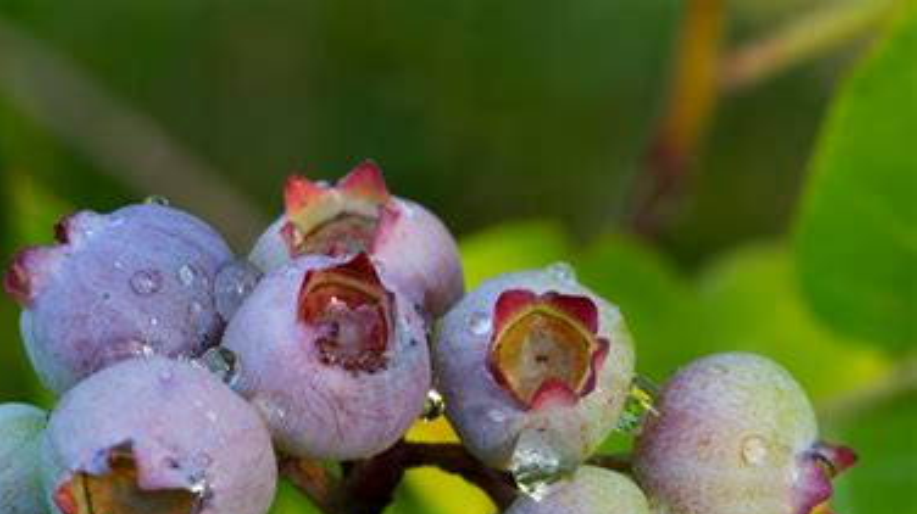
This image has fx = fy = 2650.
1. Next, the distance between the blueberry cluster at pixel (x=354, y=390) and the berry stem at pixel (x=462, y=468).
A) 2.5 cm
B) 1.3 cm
B) 1.3 cm
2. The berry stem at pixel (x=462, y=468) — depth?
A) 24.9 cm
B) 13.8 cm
B) 13.8 cm
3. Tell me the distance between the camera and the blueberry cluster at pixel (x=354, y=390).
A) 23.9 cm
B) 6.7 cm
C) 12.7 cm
C) 12.7 cm
